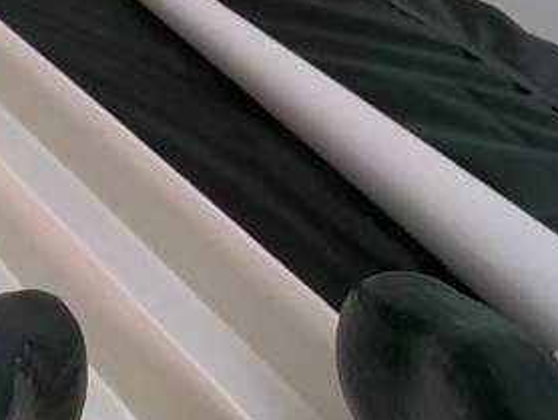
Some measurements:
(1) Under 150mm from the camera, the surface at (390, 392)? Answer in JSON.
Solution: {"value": true}
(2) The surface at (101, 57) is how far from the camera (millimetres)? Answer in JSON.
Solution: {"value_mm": 410}
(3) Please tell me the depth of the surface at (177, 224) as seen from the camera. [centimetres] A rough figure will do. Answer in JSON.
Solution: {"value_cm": 27}
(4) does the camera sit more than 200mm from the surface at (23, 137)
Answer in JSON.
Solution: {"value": true}
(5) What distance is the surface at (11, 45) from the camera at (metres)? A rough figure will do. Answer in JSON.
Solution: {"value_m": 0.33}
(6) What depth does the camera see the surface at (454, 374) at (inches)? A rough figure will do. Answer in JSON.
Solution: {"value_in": 3}
